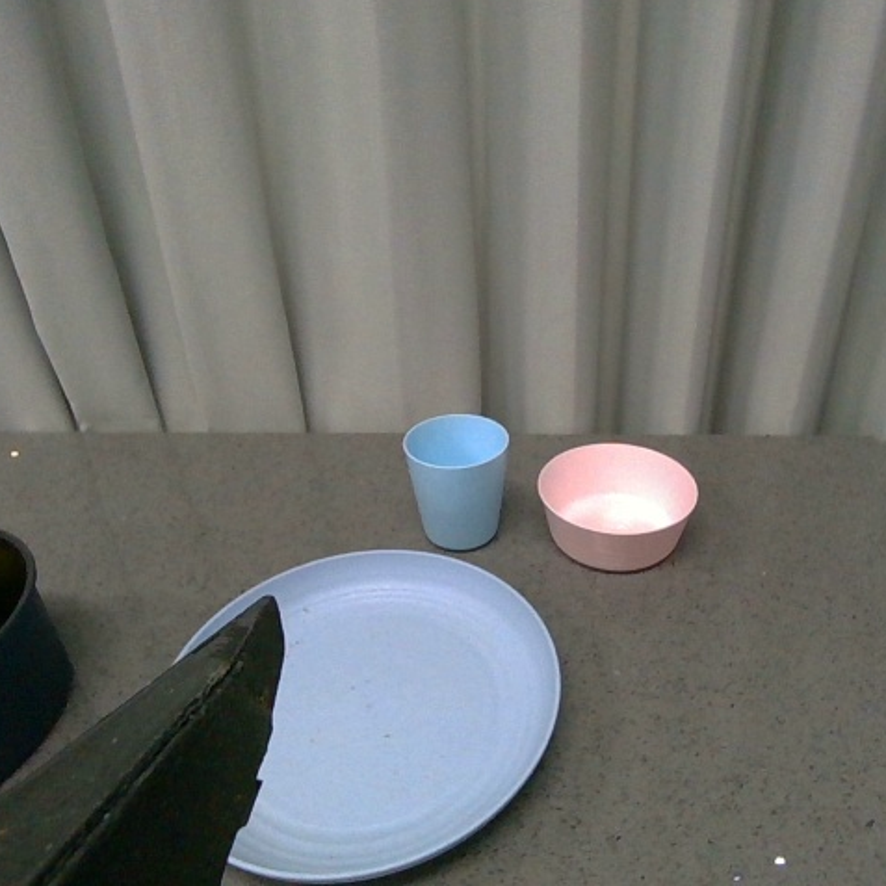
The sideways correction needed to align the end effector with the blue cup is 0.047m left.
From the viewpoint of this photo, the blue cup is 0.514m away.
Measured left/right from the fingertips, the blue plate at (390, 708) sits 0.079m left.
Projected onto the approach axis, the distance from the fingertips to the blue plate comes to 0.218m.
